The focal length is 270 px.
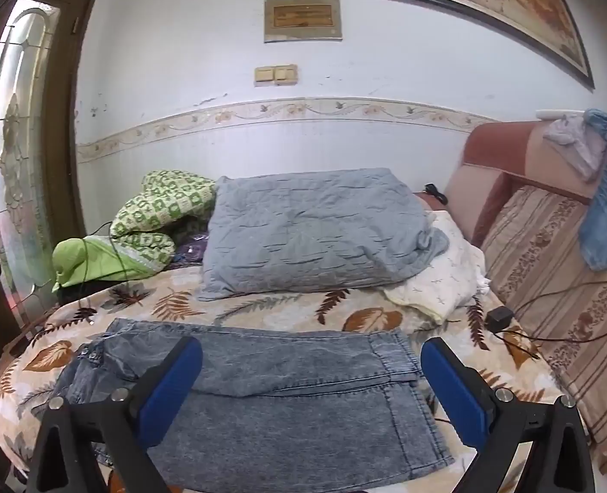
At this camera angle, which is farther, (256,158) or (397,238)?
(256,158)

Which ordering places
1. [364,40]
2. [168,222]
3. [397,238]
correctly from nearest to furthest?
[397,238]
[168,222]
[364,40]

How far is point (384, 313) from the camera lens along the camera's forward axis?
1.917 ft

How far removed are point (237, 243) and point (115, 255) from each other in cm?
38.7

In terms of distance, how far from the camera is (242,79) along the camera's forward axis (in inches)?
36.80

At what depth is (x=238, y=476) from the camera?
0.223 m

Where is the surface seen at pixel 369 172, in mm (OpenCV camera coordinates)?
(206, -234, 789)

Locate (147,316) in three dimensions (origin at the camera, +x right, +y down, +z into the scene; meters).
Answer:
(-0.394, 0.171, 0.565)

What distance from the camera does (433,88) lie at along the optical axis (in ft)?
3.022

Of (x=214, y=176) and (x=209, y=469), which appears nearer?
(x=209, y=469)

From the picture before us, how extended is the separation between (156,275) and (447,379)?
0.839 meters

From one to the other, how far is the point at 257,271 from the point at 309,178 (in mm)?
332

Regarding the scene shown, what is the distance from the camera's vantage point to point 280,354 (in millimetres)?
416

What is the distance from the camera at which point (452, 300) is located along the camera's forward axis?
20.68 inches

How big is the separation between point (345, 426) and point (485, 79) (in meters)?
1.484

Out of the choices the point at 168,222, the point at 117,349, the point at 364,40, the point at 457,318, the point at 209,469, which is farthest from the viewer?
the point at 364,40

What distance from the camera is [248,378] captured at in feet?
1.230

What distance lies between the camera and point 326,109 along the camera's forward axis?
976mm

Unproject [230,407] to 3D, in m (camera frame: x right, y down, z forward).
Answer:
(-0.110, 0.237, 0.330)

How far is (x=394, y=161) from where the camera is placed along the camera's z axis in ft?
3.403

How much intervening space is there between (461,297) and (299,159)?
2.609ft

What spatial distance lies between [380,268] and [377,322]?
0.140m
